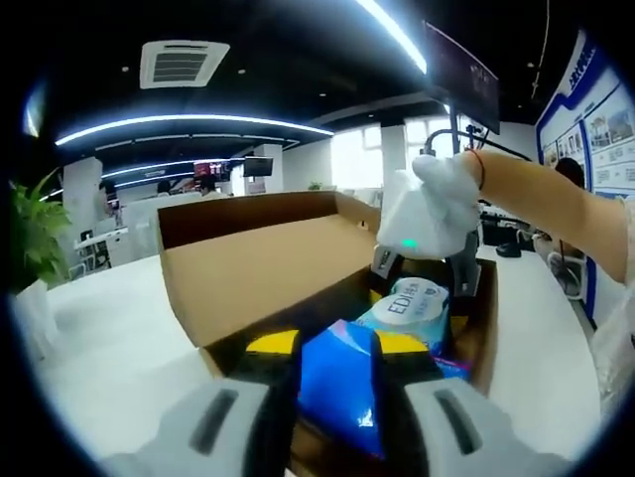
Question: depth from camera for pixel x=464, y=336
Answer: 21.1 cm

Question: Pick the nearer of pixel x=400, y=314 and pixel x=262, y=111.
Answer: pixel x=400, y=314

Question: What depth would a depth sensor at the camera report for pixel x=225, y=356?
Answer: 12.1 cm

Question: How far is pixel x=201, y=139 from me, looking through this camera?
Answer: 391.1 cm

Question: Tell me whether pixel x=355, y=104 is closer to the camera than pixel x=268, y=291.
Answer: no

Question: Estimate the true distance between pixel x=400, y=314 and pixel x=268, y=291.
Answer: 13.1 cm

